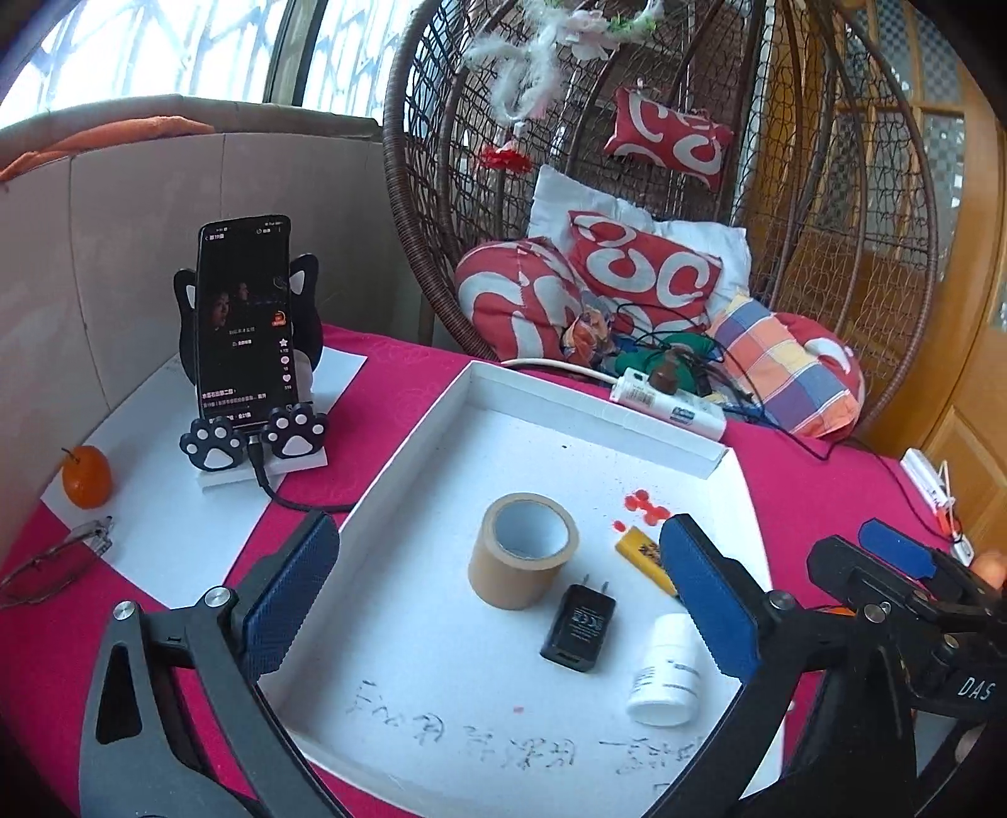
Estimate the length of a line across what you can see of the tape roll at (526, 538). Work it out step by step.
Real size ~ 4.5 cm
Edges: (481, 523), (554, 577)
Size in the image = sqrt((554 - 481)**2 + (577 - 523)**2) = 91 px
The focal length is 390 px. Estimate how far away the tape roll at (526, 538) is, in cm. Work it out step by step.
Distance = focal length * real size / size in the image = 390 * 4.5 / 91 = 19.3 cm
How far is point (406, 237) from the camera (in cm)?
38.5
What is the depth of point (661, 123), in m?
0.66
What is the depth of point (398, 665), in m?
0.16
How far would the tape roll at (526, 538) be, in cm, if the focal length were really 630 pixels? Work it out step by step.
Distance = focal length * real size / size in the image = 630 * 4.5 / 91 = 31.2 cm
